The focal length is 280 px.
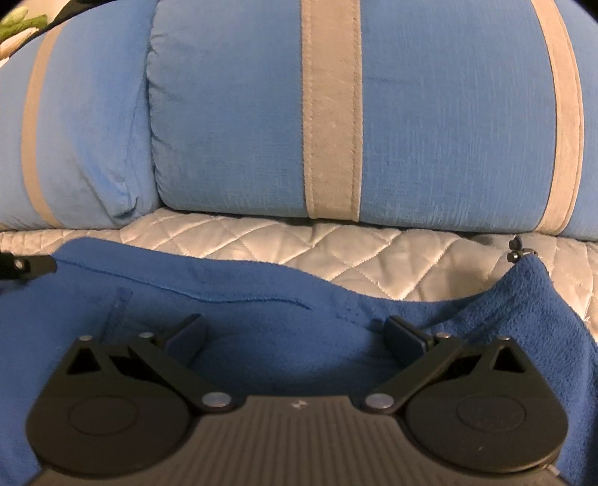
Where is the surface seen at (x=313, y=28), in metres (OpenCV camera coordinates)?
(0.012, -0.166, 0.155)

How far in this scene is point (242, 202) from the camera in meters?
0.240

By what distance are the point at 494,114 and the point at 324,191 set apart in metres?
0.155

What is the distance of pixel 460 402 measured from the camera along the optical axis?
4.9 cm

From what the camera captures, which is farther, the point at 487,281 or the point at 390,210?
the point at 390,210

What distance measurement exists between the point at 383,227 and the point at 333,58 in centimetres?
14.5

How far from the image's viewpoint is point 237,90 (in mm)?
185

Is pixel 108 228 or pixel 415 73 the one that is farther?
pixel 108 228

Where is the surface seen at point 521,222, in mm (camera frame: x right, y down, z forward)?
(202, -27, 188)

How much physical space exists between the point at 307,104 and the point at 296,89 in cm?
1.4

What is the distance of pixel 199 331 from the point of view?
116 millimetres

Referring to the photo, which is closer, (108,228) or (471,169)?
(471,169)

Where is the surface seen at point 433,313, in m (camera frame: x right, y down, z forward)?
(0.072, 0.032, 0.132)

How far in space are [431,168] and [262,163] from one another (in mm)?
132

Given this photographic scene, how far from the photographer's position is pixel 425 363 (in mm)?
71

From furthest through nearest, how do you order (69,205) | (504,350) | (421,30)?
(69,205), (421,30), (504,350)

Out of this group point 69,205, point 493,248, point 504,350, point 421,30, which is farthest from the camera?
point 69,205

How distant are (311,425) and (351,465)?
1.3 centimetres

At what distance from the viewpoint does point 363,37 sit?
151mm

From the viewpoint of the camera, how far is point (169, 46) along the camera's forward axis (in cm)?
17.9

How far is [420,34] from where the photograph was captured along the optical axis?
14.1 cm

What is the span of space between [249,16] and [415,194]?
196mm

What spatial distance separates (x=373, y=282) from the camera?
19.0 centimetres
